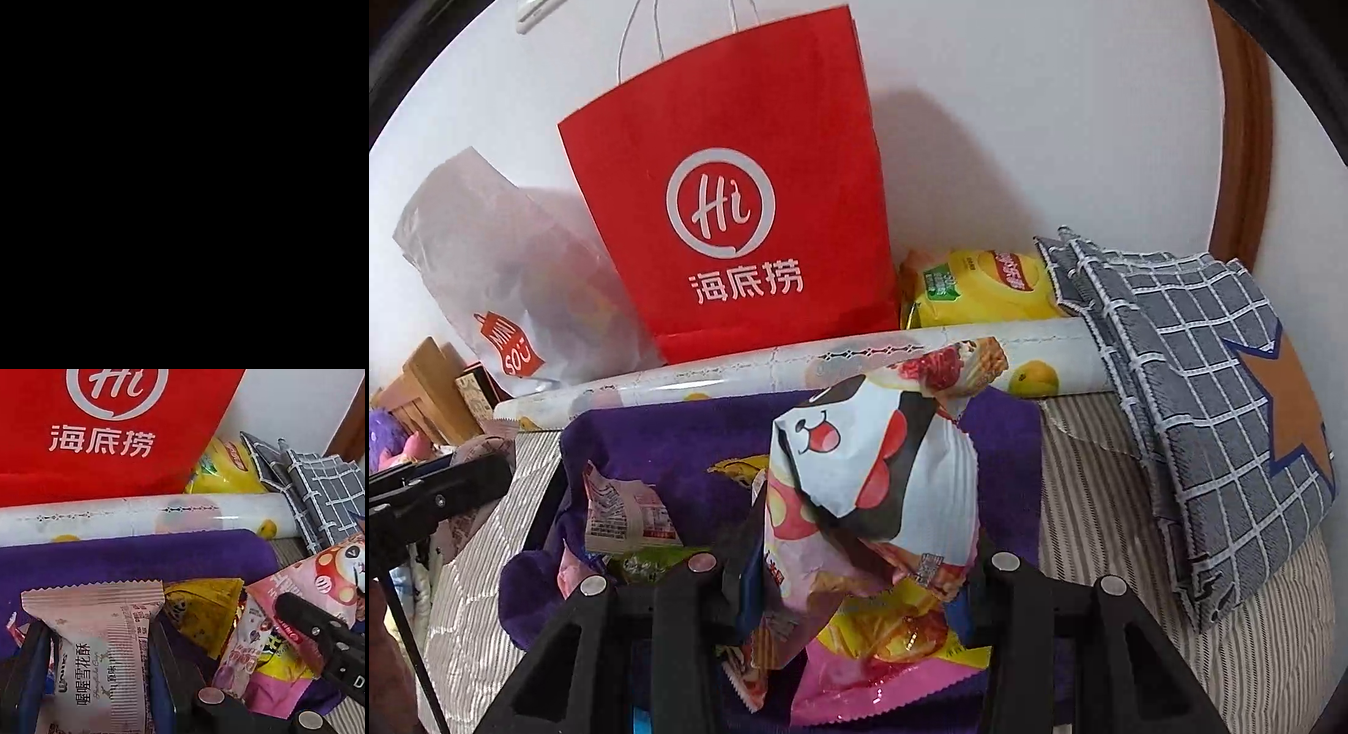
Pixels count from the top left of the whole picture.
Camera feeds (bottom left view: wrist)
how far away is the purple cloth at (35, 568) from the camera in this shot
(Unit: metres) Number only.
0.248
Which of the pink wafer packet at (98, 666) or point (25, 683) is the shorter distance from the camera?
point (25, 683)
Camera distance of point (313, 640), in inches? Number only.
7.8
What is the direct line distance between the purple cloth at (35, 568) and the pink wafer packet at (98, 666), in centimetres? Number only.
17.3
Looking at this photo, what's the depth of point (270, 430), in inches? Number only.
22.1
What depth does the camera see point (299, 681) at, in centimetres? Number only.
26.4
